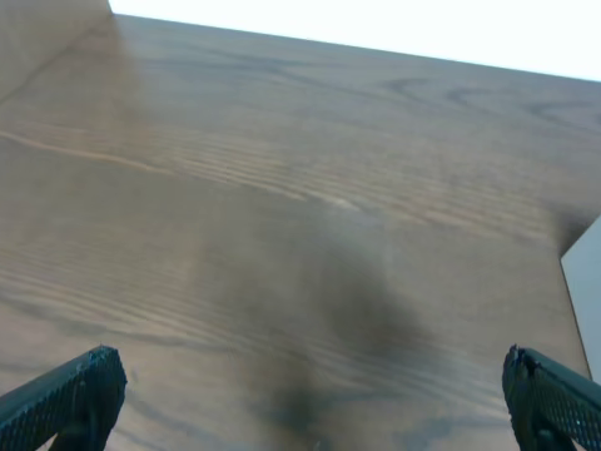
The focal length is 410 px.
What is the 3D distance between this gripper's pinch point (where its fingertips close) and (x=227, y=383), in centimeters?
25.8

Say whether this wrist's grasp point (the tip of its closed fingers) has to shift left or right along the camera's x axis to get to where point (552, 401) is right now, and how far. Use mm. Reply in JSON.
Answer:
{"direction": "right", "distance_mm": 46}

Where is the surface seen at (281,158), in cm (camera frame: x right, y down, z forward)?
(-2.3, -8.1, 49.1)

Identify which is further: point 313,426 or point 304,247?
point 304,247

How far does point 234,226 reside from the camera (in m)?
0.427

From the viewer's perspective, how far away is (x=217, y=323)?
0.360 metres

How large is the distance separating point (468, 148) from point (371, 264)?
0.220m

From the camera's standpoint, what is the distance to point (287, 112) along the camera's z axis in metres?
0.547

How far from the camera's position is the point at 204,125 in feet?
1.736

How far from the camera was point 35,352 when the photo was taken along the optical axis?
1.130 feet

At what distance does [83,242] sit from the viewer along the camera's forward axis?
0.415 meters

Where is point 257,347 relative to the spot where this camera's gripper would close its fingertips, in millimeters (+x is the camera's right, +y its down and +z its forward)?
(-38, 70, 252)

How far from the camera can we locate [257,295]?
1.239ft

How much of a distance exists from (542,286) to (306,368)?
0.786ft

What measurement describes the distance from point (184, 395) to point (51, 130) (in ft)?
1.307

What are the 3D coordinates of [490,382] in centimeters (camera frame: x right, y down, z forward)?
(15.5, 12.9, 32.7)

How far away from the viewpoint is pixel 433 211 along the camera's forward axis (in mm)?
439

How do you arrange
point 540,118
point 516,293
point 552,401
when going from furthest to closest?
point 540,118 → point 516,293 → point 552,401

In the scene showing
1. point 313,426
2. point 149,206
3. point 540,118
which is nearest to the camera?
point 313,426

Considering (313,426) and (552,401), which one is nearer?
(552,401)

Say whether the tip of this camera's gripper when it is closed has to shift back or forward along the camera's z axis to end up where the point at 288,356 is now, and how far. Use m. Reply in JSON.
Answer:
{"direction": "forward", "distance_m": 0.247}

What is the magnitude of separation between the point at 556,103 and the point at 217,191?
482 millimetres

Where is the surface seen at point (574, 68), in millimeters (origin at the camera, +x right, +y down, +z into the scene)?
(406, -233, 588)

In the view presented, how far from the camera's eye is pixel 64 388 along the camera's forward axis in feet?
0.253

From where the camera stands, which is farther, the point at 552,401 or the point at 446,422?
the point at 446,422

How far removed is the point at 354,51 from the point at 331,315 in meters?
0.453

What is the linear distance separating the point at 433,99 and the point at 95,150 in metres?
0.449
